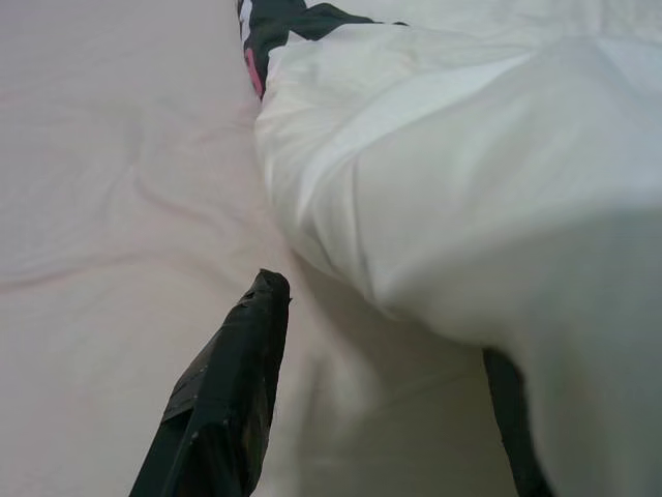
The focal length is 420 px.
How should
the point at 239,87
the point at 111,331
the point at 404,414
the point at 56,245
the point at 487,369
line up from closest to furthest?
the point at 487,369 → the point at 404,414 → the point at 111,331 → the point at 56,245 → the point at 239,87

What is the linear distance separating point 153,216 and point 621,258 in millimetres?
302

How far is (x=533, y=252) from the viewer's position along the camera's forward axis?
0.100m

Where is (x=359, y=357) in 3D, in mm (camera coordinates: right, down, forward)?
(14, 60, 230)

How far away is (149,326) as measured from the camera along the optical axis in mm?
267

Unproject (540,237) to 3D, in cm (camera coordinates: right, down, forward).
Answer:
(5.0, -0.2, 10.2)

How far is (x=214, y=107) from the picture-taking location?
1.240 ft

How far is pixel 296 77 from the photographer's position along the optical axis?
0.688 ft

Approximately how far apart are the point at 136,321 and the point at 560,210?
25.3 cm

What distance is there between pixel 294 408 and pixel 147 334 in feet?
0.354

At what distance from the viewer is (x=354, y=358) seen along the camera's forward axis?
0.230 meters

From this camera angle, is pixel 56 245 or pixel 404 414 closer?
pixel 404 414

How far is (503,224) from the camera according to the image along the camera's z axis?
10.5 centimetres

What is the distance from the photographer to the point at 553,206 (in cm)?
10.7

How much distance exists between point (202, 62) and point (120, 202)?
0.179 meters

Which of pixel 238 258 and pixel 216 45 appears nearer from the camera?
pixel 238 258

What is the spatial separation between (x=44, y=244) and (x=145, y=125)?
0.135m

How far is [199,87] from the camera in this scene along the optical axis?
1.317 feet

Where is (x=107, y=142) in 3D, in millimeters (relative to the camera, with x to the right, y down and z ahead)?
(-207, -96, 383)

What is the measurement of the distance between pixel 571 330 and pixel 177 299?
24.0 centimetres

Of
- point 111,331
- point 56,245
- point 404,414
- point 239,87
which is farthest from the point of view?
point 239,87

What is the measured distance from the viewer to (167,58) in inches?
17.57

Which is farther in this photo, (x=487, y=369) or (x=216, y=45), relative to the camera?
(x=216, y=45)
